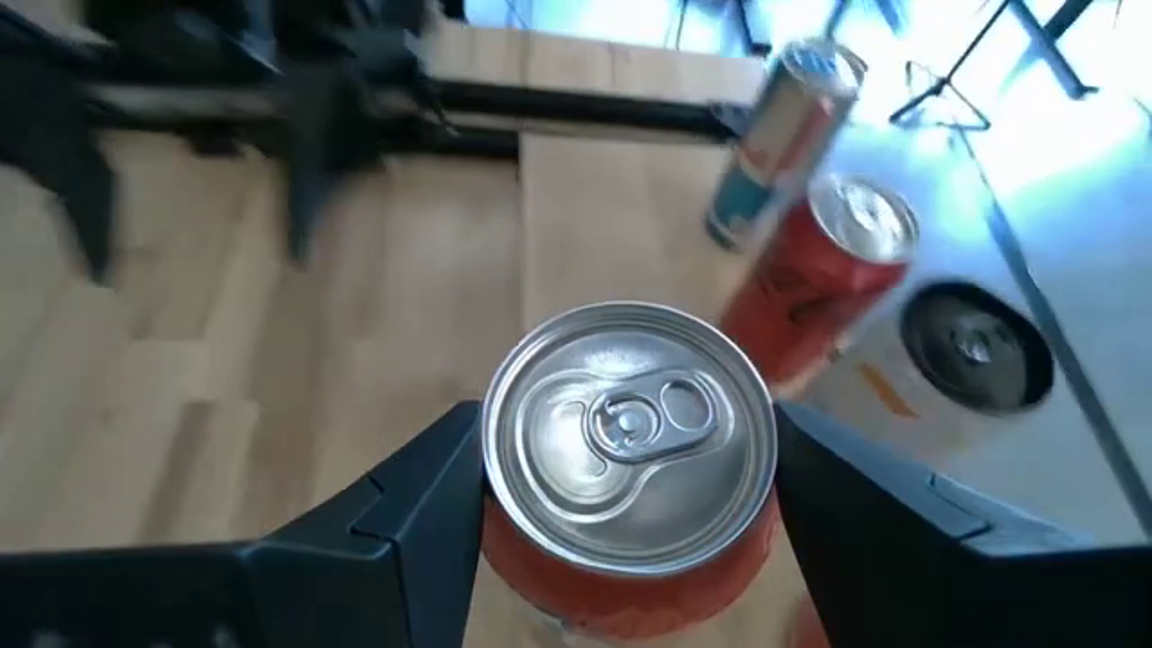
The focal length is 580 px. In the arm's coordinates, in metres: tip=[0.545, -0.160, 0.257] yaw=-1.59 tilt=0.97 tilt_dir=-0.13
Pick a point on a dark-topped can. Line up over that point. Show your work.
Dark-topped can: at (976, 348)
Going straight down, the gripper lands at: (642, 424)
Gap right in the image ≈ 0.133 m
Gap up in the image ≈ 0.061 m
Image right, in the arm's axes = (cos(yaw), sin(yaw)) = (cos(-1.59), sin(-1.59)) = (-0.019, -1.000)
Image up, in the arm's axes = (-sin(yaw), cos(yaw)) = (1.000, -0.019)
Move = gap right × image right + gap up × image up = 0.133 × (-0.019, -1.000) + 0.061 × (1.000, -0.019) = (0.058, -0.134) m
Target = tip + move = (0.545, -0.160) + (0.058, -0.134) = (0.603, -0.294) m
Distance to move = √(0.058² + (-0.134)²) = 0.146 m
Lined up to begin with (within 0.02 m)? 0.146 ≥ 0.02, so no
